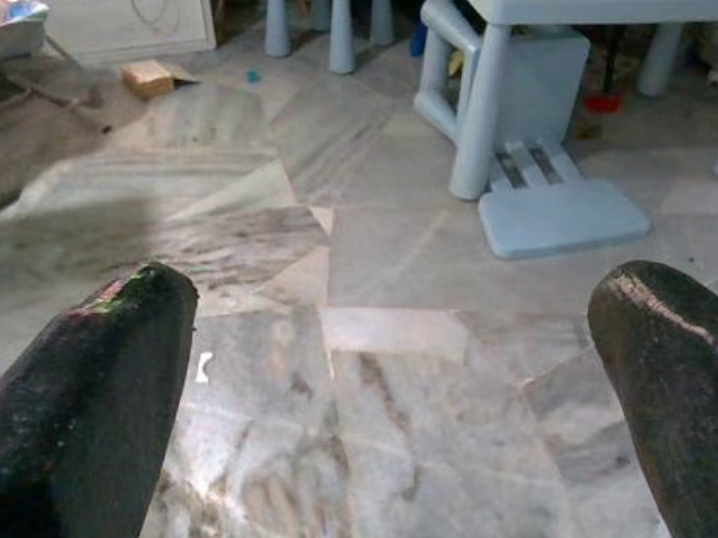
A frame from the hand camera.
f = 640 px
1. Work out whether the surface at (438, 111) or the surface at (169, 246) is the more distant one.
The surface at (438, 111), it's more distant.
2. What distance separates the surface at (233, 357) from the camera?
Maybe 1.116 metres.
3. Identify whichever of the surface at (324, 326) and the surface at (703, 340) lies farther from the camera.
The surface at (324, 326).
4. farther from camera: the surface at (674, 346) than the surface at (312, 282)? Reply YES or NO.
NO
5. Estimate how far the surface at (312, 282) lies from the surface at (674, 346) in the physical scene.
Just about 1.179 metres.
